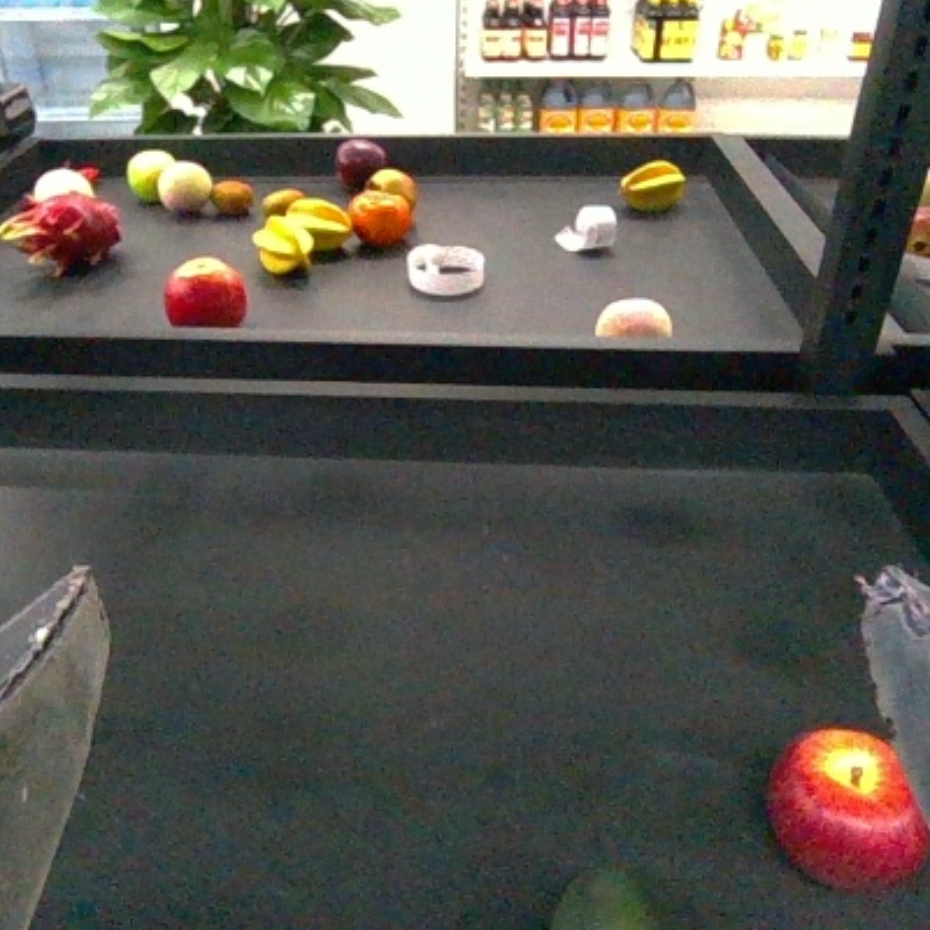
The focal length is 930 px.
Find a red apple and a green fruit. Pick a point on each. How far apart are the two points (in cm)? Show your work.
Red apple: at (205, 289), depth ~ 105.3 cm
Green fruit: at (587, 896), depth ~ 47.4 cm
Difference in the image plane ~ 48.4 cm
Depth difference = 105.3 - 47.4 = 57.9 cm
Total distance = sqrt(difference in the image plane**2 + depth difference**2) = sqrt(48.4**2 + 57.9**2) = 75.5 cm
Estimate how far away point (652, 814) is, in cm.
55.3
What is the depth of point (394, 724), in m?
0.615
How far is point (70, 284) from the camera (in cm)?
121.1
